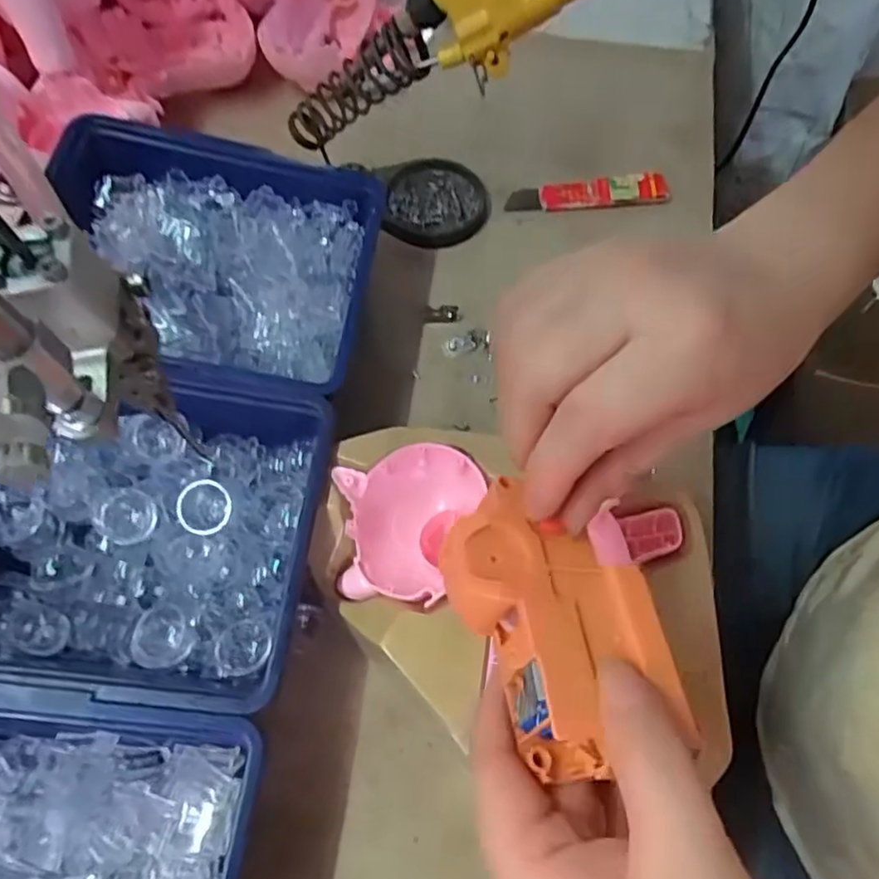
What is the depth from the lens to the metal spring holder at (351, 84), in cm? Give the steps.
Opposite edges: (288, 128), (416, 37)
Actual size across the view: about 8.7 cm
Size in pixels = sqrt((416 - 288)^2 + (128 - 37)^2) = 157 px
Focal length: about 650 px
Depth = focal length * actual size / size in pixels = 650 * 8.7 / 157 = 36.0 cm
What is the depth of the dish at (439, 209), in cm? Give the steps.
Opposite edges: (385, 203), (491, 203)
Actual size across the view: about 6.9 cm
Size in pixels = 491 - 385 = 106 px
Depth = focal length * actual size / size in pixels = 650 * 6.9 / 106 = 42.3 cm
